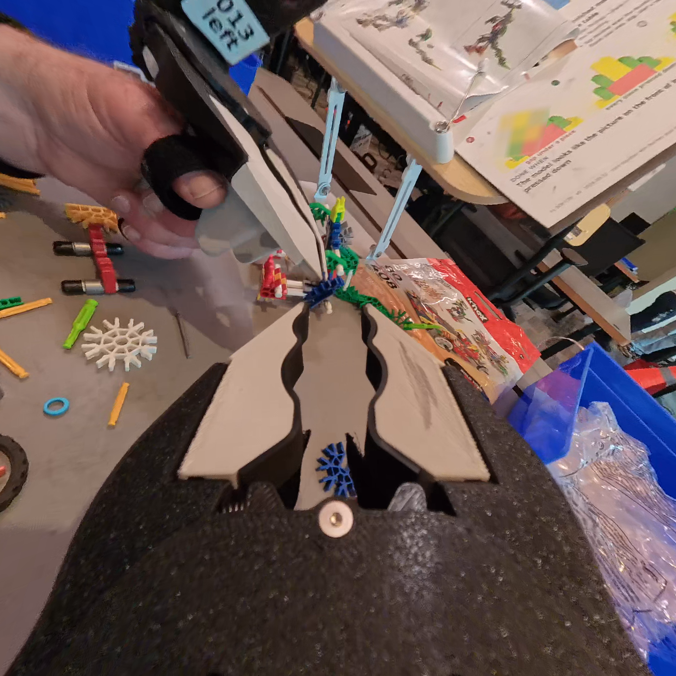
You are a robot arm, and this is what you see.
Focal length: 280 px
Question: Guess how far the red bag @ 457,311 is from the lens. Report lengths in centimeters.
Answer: around 44.3 centimeters

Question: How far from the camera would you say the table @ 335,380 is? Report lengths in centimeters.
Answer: around 25.5 centimeters

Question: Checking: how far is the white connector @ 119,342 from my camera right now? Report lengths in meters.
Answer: around 0.183 meters

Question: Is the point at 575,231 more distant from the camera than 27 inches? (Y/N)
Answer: Y

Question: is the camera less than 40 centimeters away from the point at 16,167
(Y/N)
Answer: Y

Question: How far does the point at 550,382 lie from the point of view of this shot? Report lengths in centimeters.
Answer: around 33.9 centimeters

